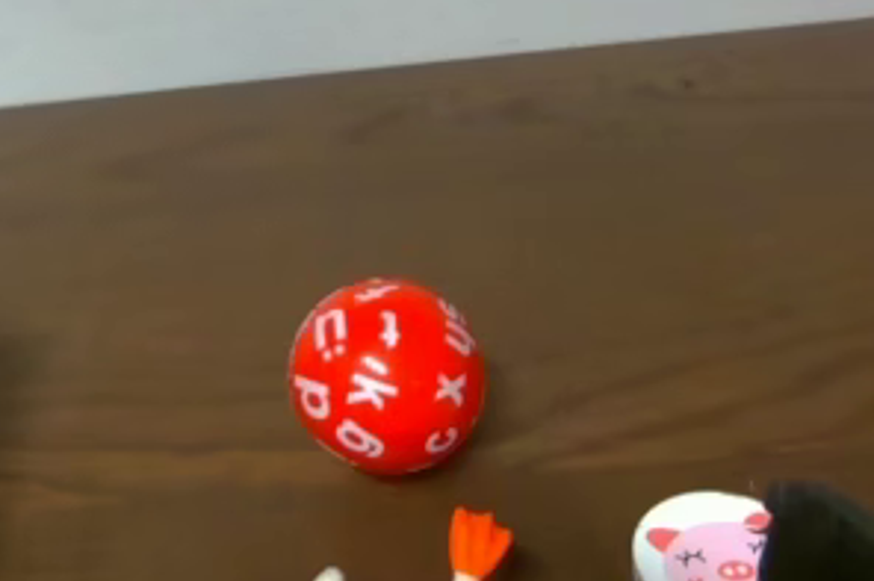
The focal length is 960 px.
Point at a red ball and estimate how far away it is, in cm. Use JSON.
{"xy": [388, 364], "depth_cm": 28.4}
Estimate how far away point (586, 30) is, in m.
0.597
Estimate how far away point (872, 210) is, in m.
0.412
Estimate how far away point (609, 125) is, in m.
0.507
